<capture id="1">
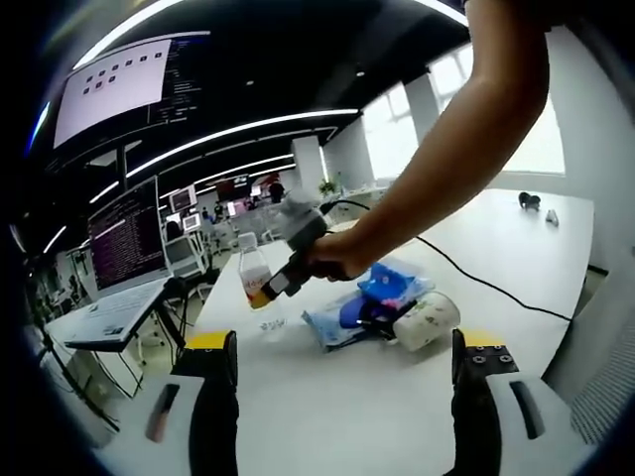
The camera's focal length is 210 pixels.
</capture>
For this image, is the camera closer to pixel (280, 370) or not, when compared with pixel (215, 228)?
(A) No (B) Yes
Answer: B
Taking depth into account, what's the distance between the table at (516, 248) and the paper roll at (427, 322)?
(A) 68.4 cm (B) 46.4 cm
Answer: B
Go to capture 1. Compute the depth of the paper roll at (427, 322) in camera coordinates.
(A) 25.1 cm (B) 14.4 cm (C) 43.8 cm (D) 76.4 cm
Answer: A
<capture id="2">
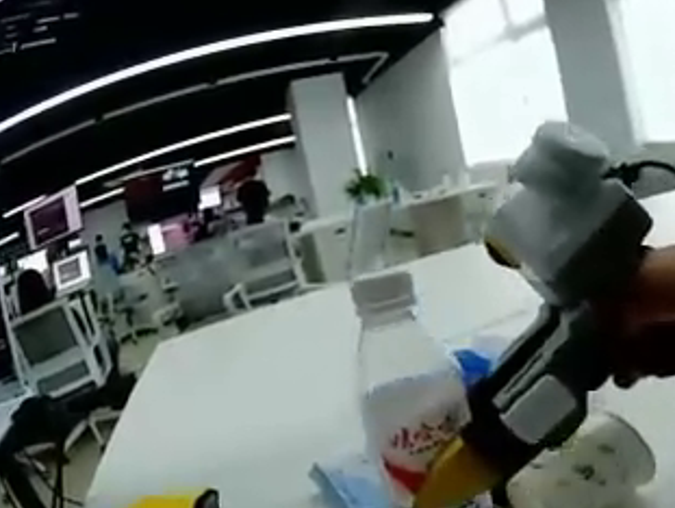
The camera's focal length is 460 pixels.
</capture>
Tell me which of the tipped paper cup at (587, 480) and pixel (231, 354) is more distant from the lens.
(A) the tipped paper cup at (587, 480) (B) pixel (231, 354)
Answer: B
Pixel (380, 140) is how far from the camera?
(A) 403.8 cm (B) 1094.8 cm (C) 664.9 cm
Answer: C
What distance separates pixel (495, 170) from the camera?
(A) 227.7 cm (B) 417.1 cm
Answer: B
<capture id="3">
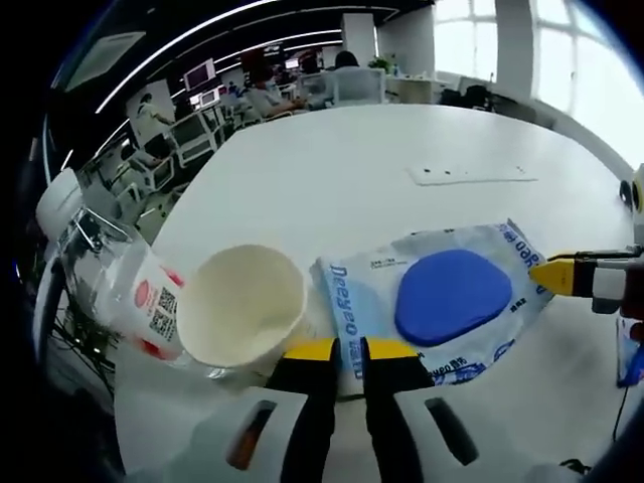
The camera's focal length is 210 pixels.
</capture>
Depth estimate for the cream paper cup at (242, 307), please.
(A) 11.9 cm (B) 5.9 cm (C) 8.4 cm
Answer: A
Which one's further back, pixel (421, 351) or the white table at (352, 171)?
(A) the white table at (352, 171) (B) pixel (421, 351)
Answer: A
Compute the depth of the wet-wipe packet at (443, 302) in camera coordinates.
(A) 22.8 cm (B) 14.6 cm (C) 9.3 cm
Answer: B
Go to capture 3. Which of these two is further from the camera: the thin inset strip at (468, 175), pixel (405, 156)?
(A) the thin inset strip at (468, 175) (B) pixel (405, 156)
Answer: B
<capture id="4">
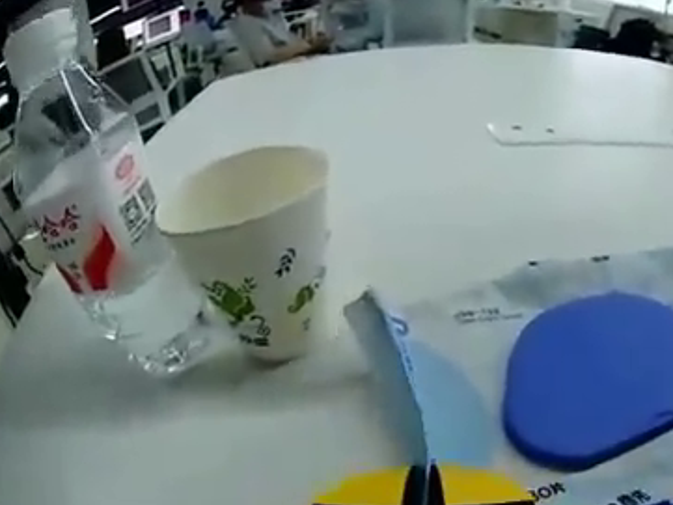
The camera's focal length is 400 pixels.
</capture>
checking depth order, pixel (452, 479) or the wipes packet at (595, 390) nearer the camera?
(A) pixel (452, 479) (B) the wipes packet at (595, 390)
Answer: A
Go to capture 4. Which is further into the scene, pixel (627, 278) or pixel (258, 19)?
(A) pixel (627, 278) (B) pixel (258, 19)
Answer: B
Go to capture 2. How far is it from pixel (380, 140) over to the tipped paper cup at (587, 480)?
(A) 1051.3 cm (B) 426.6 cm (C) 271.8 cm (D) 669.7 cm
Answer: D
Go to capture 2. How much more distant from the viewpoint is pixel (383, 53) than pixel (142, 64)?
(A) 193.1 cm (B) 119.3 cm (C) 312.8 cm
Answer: A
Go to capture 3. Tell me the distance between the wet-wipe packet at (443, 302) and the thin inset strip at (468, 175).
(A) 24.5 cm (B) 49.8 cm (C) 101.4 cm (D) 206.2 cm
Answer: A
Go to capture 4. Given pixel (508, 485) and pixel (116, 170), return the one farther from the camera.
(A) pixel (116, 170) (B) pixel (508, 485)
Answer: A
